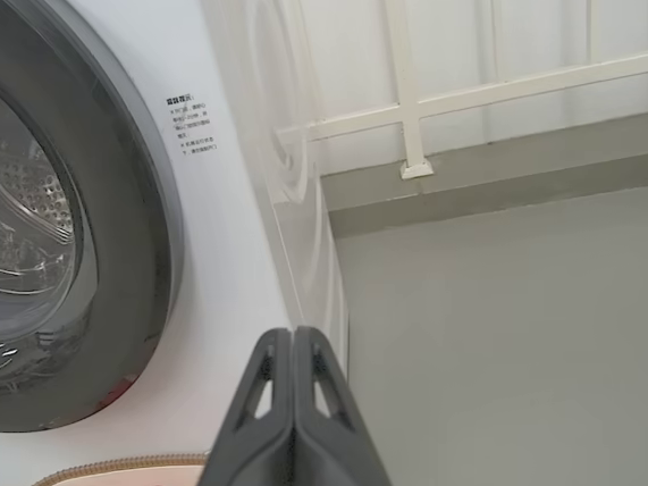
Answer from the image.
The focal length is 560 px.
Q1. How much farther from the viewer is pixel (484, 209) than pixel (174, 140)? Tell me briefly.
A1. Just about 83.5 centimetres.

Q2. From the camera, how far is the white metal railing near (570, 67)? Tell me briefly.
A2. Around 123.0 centimetres.

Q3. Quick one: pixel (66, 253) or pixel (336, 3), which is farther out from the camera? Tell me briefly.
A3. pixel (336, 3)

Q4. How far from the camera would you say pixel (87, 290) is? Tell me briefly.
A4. Around 47.3 centimetres.

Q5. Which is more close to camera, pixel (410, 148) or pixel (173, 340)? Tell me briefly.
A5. Looks like pixel (173, 340).

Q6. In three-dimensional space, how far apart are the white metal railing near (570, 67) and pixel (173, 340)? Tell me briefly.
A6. 107.8 centimetres or so.

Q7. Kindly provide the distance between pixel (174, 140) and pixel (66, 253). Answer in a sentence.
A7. The distance is about 19.3 centimetres.

